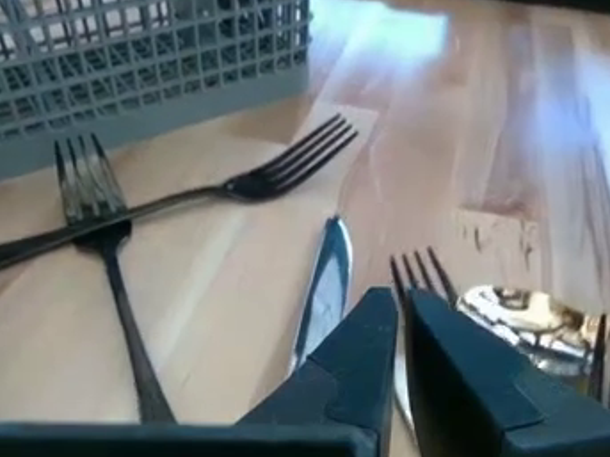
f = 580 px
proximity winner the spot at (413, 75) vs the spot at (328, 2): spot at (413, 75)
the spot at (310, 114) observed depth (cm): 35
measured depth of the spot at (594, 107) (cm): 37
the spot at (251, 210) distance from lens (cm): 28
the spot at (504, 395) z distance from camera (cm): 7
lens-to-spot at (340, 379) distance (cm): 7
the spot at (340, 379) ↔ the spot at (328, 2) distance (cm): 48
